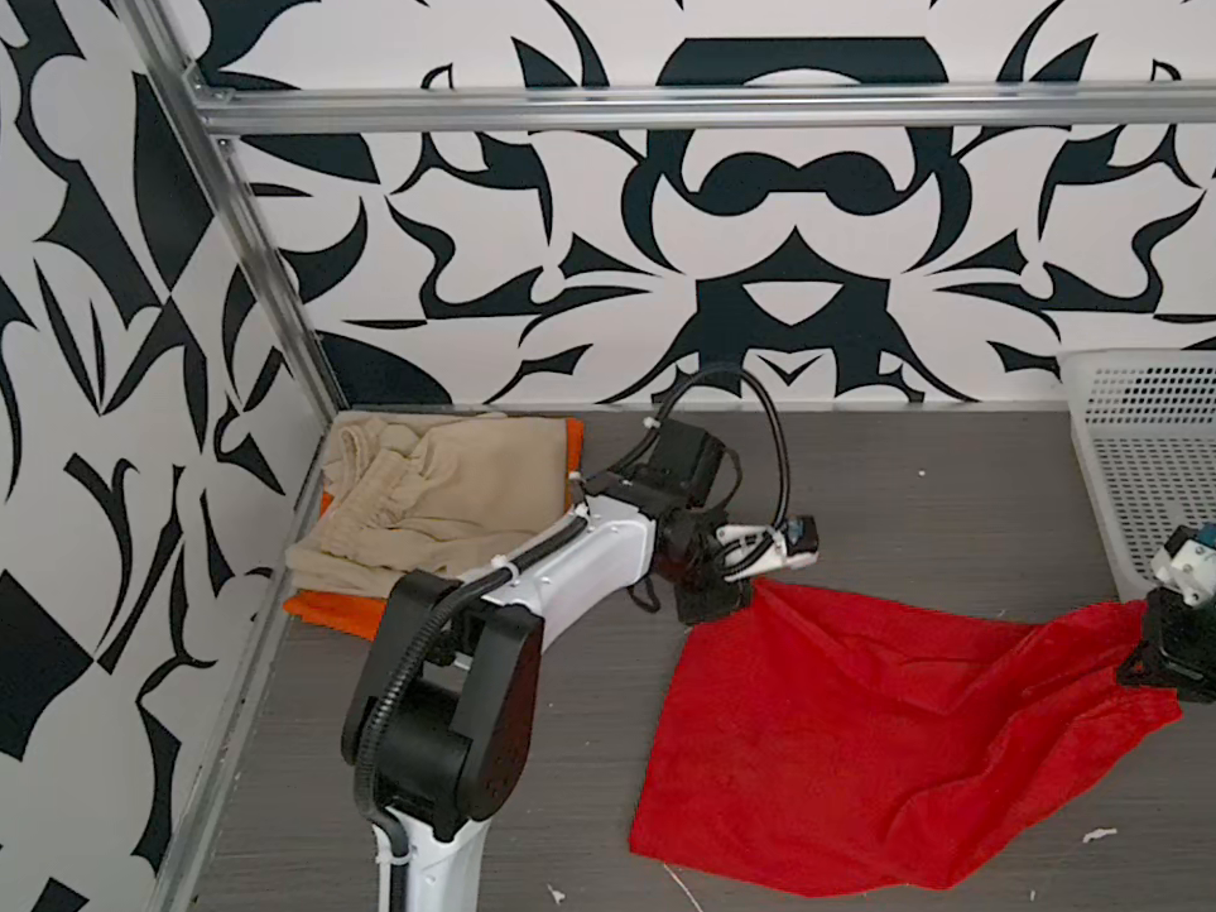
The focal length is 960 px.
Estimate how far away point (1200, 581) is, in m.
0.788
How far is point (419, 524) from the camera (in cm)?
104.2
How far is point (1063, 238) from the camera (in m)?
1.107
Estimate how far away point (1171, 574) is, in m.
0.803
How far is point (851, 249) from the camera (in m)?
1.118
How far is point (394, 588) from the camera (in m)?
0.561
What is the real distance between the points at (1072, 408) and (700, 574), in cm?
51.6
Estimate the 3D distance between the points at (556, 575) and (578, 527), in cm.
5.3
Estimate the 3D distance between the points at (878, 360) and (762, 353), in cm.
15.2
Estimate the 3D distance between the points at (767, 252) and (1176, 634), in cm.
63.2
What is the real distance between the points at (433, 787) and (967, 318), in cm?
88.7
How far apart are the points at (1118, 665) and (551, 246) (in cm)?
75.3
